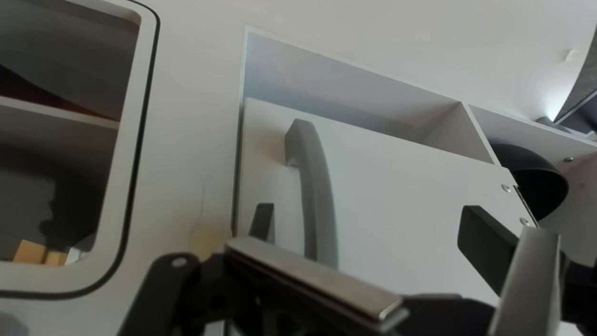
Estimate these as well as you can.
Operator: If I'm looking through this camera, how far away is the spot at pixel [588, 87]? No need to be exact.
Robot: Approximately 46 centimetres.
Operator: The curved grey handle near [317, 200] and the short door near [400, 200]: which one is nearer to the camera?
Robot: The curved grey handle.
Operator: how far is it the curved grey handle near [317, 200] to the short door near [400, 200]
No need to be exact.
Robot: Approximately 9 centimetres.
